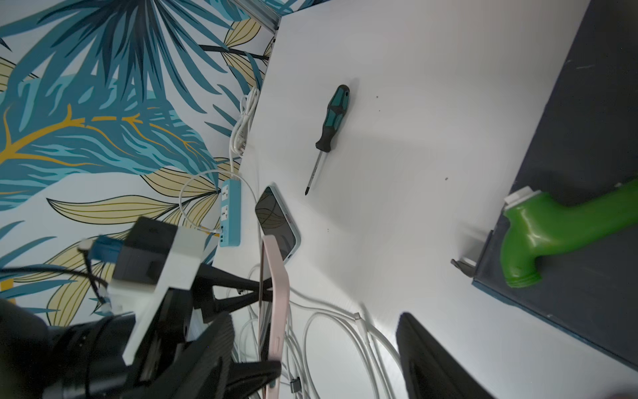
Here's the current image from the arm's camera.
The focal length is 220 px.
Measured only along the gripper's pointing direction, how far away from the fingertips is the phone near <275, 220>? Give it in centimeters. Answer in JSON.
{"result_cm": 31.5}
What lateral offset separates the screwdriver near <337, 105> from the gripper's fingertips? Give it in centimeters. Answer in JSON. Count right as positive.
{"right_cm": 3.4}
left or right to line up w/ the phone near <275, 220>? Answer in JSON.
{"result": "left"}
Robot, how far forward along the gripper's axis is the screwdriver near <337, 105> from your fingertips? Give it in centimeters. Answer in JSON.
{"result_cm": 30.8}
